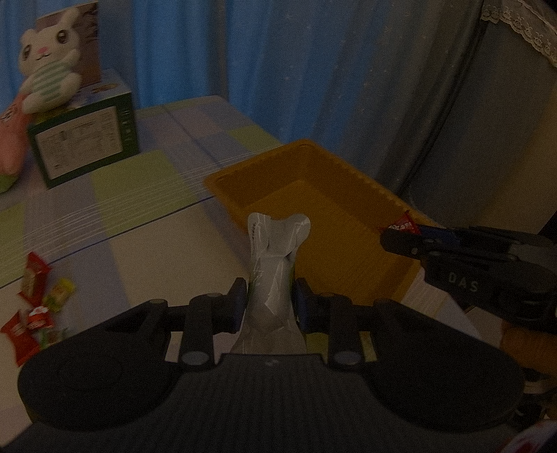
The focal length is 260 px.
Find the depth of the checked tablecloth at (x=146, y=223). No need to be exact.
From where the picture was taken, the checked tablecloth at (x=146, y=223) is about 13 in away.
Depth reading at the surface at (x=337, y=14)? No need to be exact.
The distance between the camera and the surface at (x=337, y=14) comes out to 25 in.
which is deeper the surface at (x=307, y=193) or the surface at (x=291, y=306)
Between the surface at (x=291, y=306) and the surface at (x=307, y=193), the one that lies farther from the camera is the surface at (x=307, y=193).
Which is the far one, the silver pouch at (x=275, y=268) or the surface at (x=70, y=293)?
For the silver pouch at (x=275, y=268) versus the surface at (x=70, y=293), the deeper object is the surface at (x=70, y=293).
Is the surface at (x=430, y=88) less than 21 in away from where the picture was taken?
No.
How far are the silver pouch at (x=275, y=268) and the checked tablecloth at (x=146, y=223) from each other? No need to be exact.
Straight-line distance, the silver pouch at (x=275, y=268) to the checked tablecloth at (x=146, y=223): 10 in.
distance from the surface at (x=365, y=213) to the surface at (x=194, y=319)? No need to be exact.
As the crow flies, the surface at (x=365, y=213) to the surface at (x=194, y=319) is 14 in.
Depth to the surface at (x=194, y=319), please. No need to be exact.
In this image, the depth of the surface at (x=194, y=319) is roughly 3 in.
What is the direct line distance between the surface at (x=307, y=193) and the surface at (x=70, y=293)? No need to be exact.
In the real scene, the surface at (x=307, y=193) and the surface at (x=70, y=293) are separated by 15 in, point to point.
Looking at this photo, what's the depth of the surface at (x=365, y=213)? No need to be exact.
Measured from the camera, the surface at (x=365, y=213) is 16 in away.
